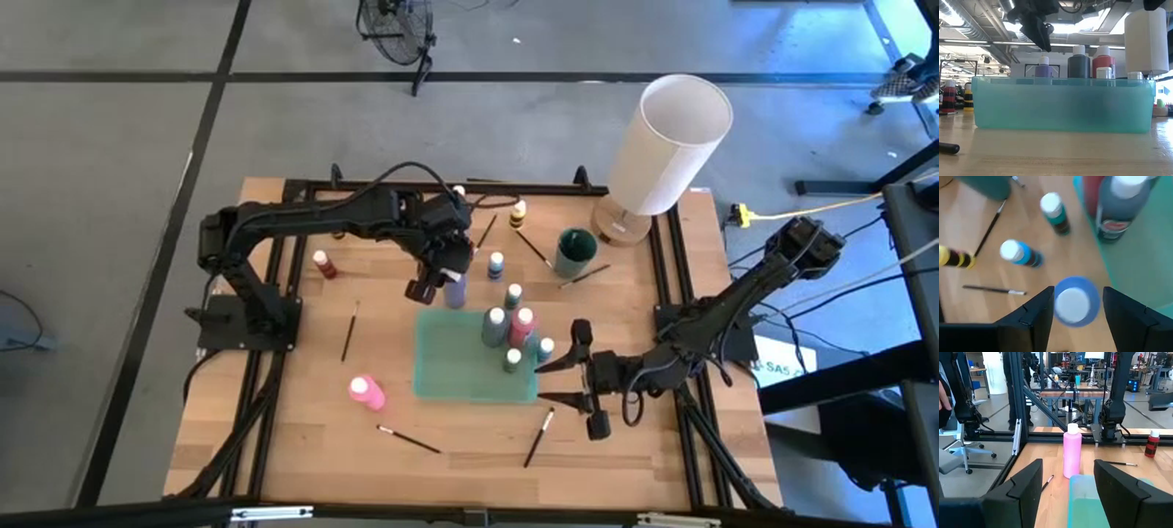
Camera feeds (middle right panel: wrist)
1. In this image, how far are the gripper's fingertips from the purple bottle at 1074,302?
The fingertips are 20 millimeters from the purple bottle at 1074,302.
